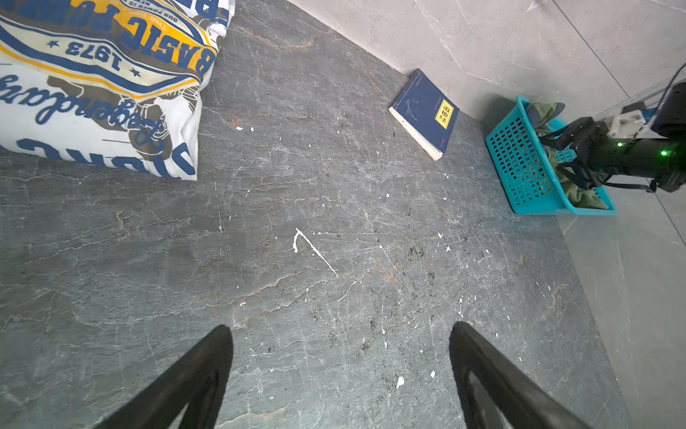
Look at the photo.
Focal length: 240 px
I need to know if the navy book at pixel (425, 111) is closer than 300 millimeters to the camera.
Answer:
No
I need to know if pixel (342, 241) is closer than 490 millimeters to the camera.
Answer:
Yes
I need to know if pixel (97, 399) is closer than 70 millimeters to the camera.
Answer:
No
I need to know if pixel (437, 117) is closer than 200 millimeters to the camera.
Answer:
No
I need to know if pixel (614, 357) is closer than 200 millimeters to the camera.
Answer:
No
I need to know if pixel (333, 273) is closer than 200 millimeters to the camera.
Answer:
No
